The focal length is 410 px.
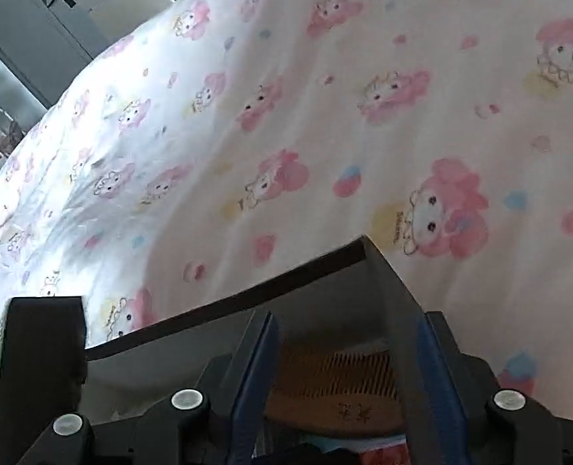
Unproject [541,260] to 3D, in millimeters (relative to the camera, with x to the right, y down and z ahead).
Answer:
(155, 19, 220)

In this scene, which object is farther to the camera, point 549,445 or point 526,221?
point 526,221

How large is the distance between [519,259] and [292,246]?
188 mm

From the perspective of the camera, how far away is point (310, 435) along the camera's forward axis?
8.63 inches

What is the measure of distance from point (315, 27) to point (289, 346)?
44.4 centimetres

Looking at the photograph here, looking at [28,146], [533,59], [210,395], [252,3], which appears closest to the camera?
[210,395]

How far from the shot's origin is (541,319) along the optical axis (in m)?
0.201

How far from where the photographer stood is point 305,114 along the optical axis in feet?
1.484

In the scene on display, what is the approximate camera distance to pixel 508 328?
21.1 cm

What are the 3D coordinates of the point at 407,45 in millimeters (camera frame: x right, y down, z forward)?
(133, -214, 423)

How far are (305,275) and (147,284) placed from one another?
0.265 metres

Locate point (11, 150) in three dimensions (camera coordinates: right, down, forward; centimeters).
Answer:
(-171.7, -46.9, 210.4)

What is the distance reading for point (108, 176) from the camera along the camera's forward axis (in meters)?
0.647

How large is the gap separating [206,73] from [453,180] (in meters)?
0.504

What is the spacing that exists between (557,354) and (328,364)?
0.134 m

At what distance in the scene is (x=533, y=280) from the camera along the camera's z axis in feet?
0.711

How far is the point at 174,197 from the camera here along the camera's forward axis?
0.495 metres

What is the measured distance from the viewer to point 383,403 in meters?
0.206

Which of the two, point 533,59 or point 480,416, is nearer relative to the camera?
point 480,416

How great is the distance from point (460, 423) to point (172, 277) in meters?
0.373

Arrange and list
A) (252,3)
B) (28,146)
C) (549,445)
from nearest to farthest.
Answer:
1. (549,445)
2. (252,3)
3. (28,146)

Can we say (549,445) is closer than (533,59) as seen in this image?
Yes

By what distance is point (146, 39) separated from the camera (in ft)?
2.415
